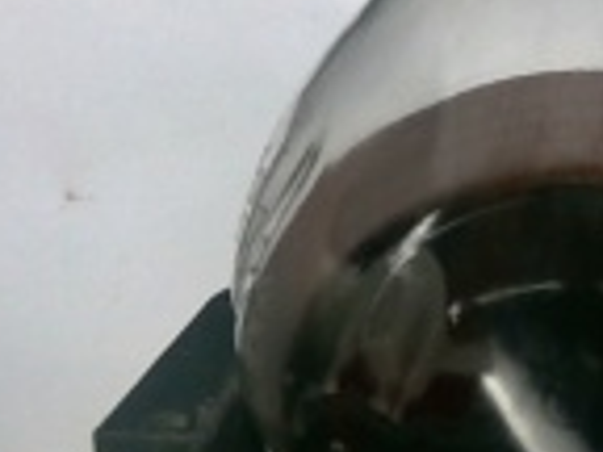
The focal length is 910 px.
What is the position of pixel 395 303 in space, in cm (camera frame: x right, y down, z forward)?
(0.6, 0.5, 6.2)

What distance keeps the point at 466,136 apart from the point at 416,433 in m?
0.02

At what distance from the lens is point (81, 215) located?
0.32 meters

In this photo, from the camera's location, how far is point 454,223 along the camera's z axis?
2.37 inches

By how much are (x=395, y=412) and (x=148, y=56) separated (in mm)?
338

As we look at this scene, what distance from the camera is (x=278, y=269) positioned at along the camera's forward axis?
70mm

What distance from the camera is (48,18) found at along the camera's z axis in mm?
419

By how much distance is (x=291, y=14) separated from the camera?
1.273 feet

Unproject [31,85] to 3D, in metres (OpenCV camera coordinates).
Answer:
(-0.100, -0.053, 0.383)

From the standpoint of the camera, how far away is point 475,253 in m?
0.06

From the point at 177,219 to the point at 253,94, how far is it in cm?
6.7

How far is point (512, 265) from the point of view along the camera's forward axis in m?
0.06

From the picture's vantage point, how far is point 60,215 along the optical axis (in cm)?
32.2

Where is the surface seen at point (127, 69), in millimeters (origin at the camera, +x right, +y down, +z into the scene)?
(-64, -60, 379)

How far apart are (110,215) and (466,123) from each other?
266 millimetres

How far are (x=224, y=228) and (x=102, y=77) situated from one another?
0.11 meters

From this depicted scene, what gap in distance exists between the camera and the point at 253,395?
0.07 meters

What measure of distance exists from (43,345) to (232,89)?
0.406ft
